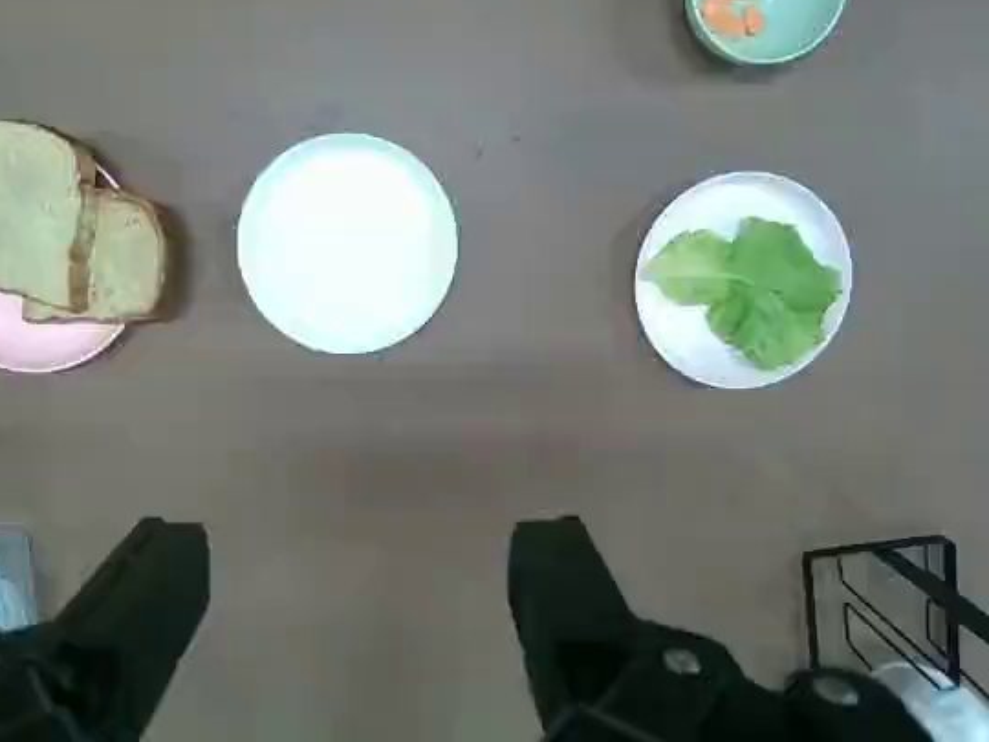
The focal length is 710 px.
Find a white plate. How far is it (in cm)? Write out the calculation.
Position in the image: (718, 202)
Edges: (636, 280), (850, 280)
Apparent span = 850 − 636 = 214 px
Actual span ≈ 18.7 cm
Depth = focal length × actual span / apparent span = 710 × 18.7 / 214 = 62.0 cm
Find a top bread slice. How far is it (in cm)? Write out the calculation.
Position in the image: (30, 196)
Edges: (24, 296), (35, 124)
Apparent span = √((35 − 24)² + (296 − 124)²) = 172 px
Actual span ≈ 13.8 cm
Depth = focal length × actual span / apparent span = 710 × 13.8 / 172 = 57.0 cm
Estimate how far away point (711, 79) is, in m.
0.60
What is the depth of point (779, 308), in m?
0.60
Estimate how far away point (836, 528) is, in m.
0.64
